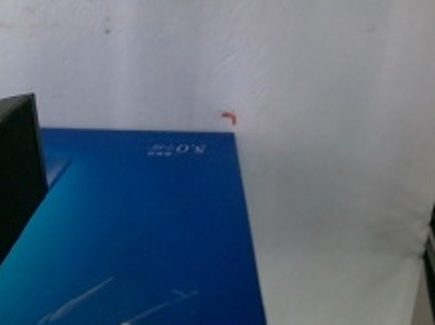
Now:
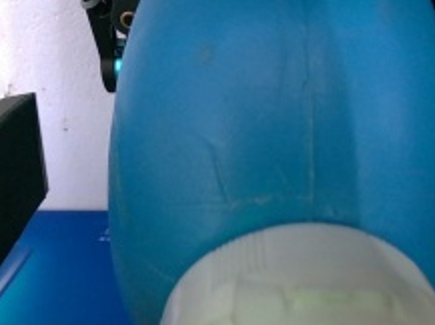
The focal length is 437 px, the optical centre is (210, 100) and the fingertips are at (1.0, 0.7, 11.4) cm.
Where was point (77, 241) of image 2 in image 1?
[122, 155]
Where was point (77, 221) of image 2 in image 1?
[118, 137]
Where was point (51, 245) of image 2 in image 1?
[92, 157]
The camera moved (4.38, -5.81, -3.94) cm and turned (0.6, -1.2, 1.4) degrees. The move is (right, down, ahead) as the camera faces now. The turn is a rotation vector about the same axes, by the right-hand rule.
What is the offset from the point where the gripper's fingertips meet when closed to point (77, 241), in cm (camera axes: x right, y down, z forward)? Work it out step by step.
In image 1: (122, 155)
Lens distortion: small
Corrected for the turn = (122, 155) rotated by (-0.6, 1.2, -1.4) degrees = (133, 161)
Shift in y = 161 - 241 = -80 px
Pixels from centre = 161 - 100 = 61 px
Depth = (focal length × move down - pixels from centre × move ahead) / shift = (437 × (-5.81) - 61 × (-3.94)) / (-80) = (-2538.97 - (-240.34)) / (-80) = -2298.63 / (-80) = 28.7 cm
Right of the camera ≈ -8.9 cm
Down from the camera ≈ 9.4 cm
From the fingertips = (right, down, depth) - fingertips = (-8.9, 9.4, 28.7) - (1.0, 0.7, 11.4) = (-9.9, 8.7, 17.3) cm
Between the fingers? no
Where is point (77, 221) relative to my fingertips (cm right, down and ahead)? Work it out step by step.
In image 1: (118, 137)
Lens distortion: small
Corrected for the turn = (118, 137) rotated by (-0.6, 1.2, -1.4) degrees = (128, 144)
Shift in y = 144 - 221 = -77 px
Pixels from centre = 144 - 100 = 44 px
Depth = (focal length × move down - pixels from centre × move ahead) / shift = (437 × (-5.81) - 44 × (-3.94)) / (-77) = (-2538.97 - (-173.36)) / (-77) = -2365.61 / (-77) = 30.7 cm
Right of the camera = (x - centre x) × depth / focal length = (77 - 210) × 30.7 / 437 = -9.3 cm
Down from the camera = (y - centre y) × depth / focal length = (221 - 100) × 30.7 / 437 = 8.5 cm
From the fingertips = (right, down, depth) - fingertips = (-9.3, 8.5, 30.7) - (1.0, 0.7, 11.4) = (-10.3, 7.8, 19.3) cm
Between the fingers? no
